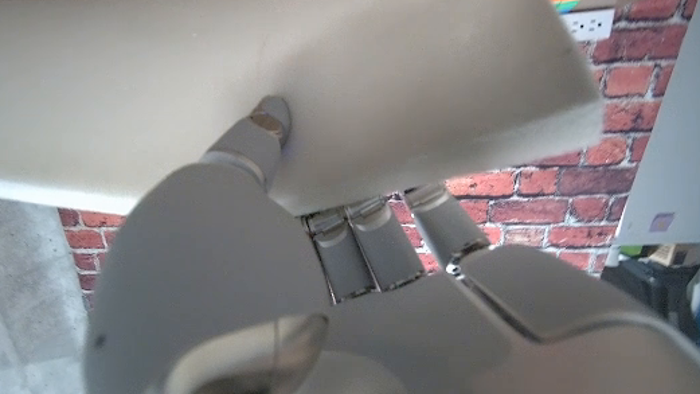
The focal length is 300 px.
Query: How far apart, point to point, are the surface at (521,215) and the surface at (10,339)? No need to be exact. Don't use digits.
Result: One hundred forty-four centimetres
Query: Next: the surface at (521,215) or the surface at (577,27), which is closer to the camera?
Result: The surface at (577,27)
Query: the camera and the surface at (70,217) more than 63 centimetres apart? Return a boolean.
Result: True
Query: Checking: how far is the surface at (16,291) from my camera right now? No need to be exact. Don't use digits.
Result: Seventy-four centimetres
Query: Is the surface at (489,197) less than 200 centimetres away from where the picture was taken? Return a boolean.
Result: True
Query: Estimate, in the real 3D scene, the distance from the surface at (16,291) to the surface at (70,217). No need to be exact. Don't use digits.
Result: Twenty-four centimetres
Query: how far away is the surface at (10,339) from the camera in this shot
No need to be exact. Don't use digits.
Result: Seventy-one centimetres
